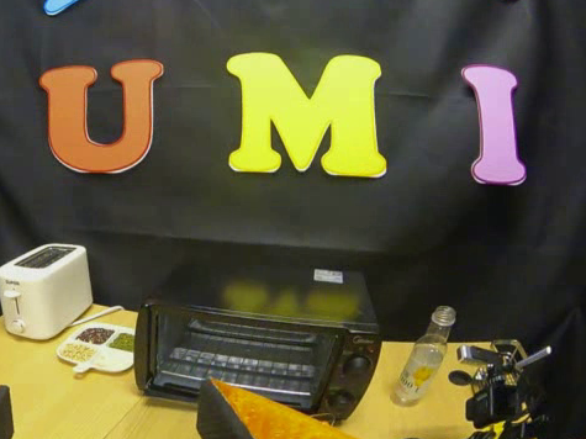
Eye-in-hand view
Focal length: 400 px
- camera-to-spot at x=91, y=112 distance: 29.2 inches.
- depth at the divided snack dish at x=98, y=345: 22.4 inches.
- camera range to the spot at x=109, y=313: 27.8 inches.
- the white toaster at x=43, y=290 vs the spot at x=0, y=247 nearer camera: The white toaster at x=43, y=290.
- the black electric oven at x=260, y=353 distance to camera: 23.0 inches.
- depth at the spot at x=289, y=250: 32.1 inches.
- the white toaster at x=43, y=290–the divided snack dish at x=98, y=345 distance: 5.7 inches.
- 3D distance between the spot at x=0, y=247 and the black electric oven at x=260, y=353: 28.0 inches.
